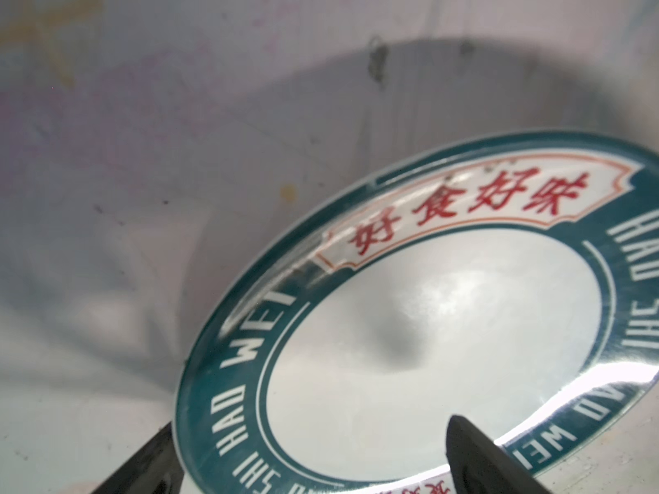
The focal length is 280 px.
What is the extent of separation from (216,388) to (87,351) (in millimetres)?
41

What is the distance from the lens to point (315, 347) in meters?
0.090

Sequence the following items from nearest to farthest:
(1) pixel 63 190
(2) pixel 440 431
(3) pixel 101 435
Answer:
(1) pixel 63 190 → (3) pixel 101 435 → (2) pixel 440 431

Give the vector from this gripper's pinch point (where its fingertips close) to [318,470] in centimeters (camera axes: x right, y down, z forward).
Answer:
(0.1, 3.5, 2.7)

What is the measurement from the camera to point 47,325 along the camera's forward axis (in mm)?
73

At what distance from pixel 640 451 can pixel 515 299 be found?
0.227m

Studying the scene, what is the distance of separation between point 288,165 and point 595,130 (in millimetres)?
84

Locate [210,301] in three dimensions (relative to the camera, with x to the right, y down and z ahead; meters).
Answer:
(-0.036, 0.016, 0.081)

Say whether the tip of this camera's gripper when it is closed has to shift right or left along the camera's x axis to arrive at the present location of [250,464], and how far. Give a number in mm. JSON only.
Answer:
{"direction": "left", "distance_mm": 24}

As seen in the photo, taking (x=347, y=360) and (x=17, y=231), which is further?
(x=347, y=360)

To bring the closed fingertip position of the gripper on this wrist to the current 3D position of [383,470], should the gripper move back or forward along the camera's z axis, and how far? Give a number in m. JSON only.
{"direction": "forward", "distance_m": 0.042}

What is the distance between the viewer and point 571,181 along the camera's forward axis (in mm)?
75

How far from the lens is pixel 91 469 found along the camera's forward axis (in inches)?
3.92

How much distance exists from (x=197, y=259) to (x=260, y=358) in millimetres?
34

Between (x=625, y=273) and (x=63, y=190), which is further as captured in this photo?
(x=625, y=273)

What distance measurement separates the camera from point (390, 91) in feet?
0.222

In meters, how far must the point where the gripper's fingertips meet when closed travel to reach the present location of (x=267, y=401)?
0.018

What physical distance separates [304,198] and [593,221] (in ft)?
0.271

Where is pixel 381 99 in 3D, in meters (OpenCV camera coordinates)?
(0.012, -0.031, 0.068)

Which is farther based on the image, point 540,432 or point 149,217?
point 540,432

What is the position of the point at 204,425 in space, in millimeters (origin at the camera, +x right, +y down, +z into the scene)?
(-40, 53, 82)

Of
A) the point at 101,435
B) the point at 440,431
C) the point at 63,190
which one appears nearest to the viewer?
the point at 63,190

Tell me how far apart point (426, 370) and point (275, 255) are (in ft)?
0.251

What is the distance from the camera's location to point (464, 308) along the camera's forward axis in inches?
3.83

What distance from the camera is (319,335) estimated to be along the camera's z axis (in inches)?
3.45

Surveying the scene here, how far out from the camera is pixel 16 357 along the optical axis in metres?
0.075

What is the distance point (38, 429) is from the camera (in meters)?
0.087
